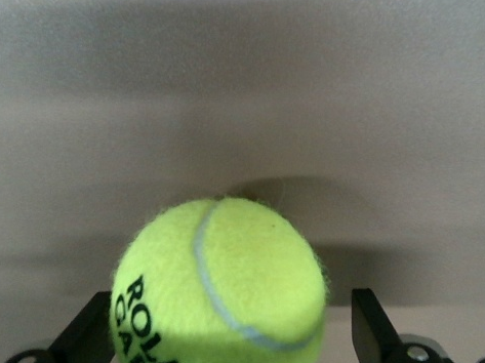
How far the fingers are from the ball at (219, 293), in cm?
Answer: 7
